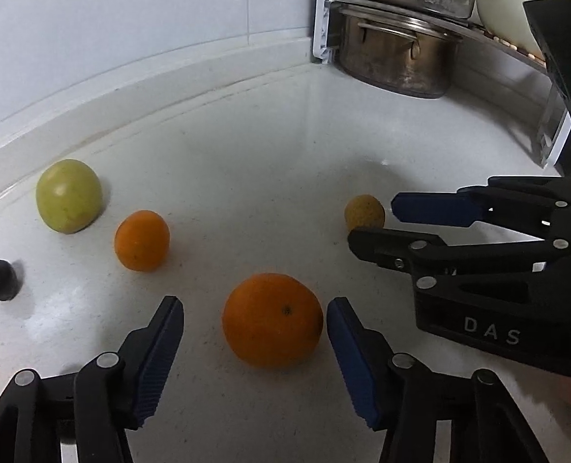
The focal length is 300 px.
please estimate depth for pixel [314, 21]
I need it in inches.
about 16.0 in
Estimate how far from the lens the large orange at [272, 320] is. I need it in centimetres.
about 10.8 cm
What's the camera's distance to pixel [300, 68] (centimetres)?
about 41.0 cm
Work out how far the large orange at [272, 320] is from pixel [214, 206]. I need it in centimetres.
about 10.8 cm
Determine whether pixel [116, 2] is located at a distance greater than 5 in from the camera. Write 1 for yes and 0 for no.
1
